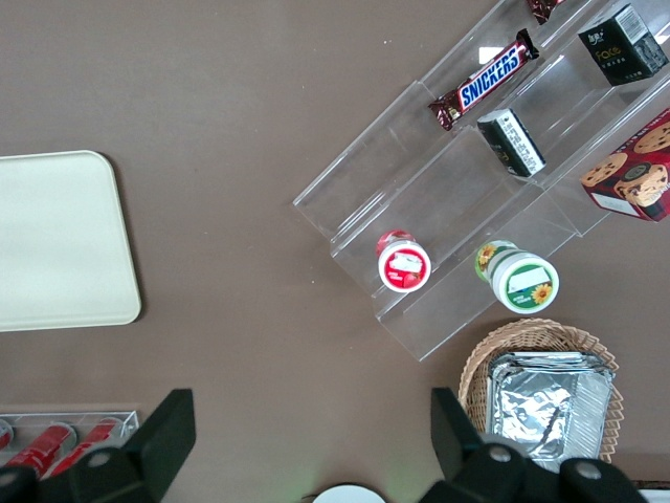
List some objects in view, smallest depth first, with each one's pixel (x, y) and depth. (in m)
- green white round container: [523, 282], 0.354 m
- red white round container: [404, 266], 0.385 m
- black box: [505, 133], 0.420 m
- chocolate bar: [448, 108], 0.492 m
- clear plastic bin: [539, 220], 0.496 m
- clear plastic bin: [406, 135], 0.562 m
- clear acrylic shelf: [449, 190], 0.579 m
- clear plastic bin: [459, 190], 0.579 m
- wicker basket: [533, 334], 0.624 m

